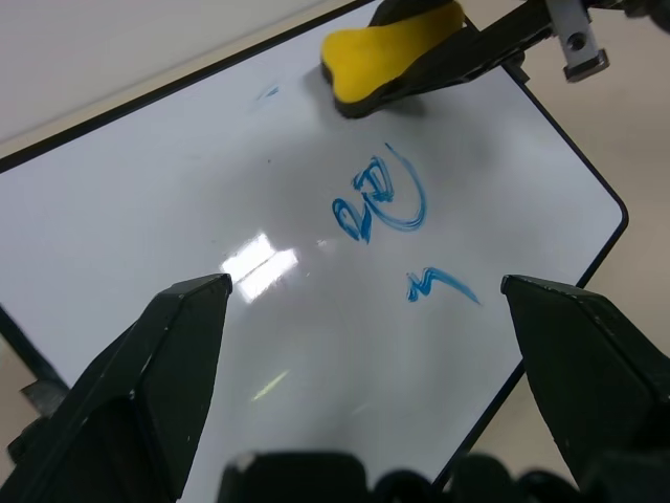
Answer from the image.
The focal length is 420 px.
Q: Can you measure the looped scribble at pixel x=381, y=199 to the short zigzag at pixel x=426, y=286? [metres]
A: 0.045 m
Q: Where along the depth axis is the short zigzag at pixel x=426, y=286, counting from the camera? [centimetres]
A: 18.6 cm
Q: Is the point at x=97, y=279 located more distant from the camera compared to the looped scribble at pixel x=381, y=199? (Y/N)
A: N
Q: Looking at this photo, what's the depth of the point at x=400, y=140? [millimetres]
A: 205 mm
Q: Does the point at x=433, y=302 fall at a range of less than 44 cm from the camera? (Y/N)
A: Y
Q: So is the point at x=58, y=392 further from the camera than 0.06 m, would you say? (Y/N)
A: Y
